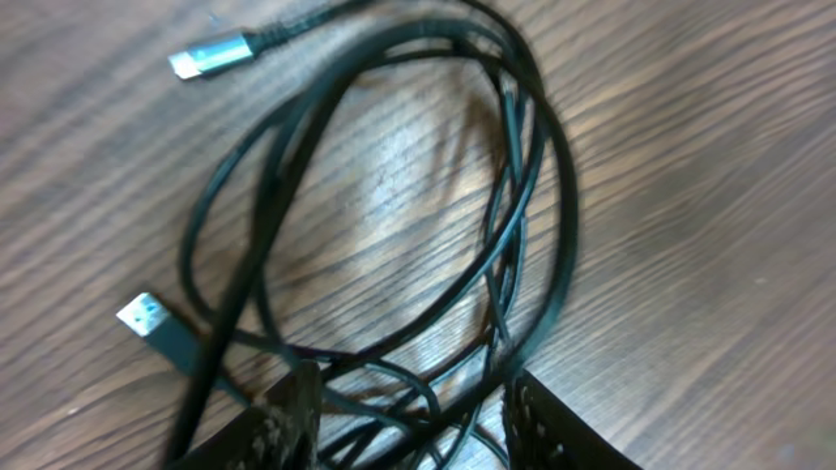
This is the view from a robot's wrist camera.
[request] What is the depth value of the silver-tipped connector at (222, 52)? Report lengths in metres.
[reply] 0.160 metres or so.
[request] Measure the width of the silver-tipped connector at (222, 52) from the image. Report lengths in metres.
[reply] Just about 0.013 metres.
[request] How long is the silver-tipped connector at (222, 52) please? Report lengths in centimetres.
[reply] 2.9 centimetres end to end.
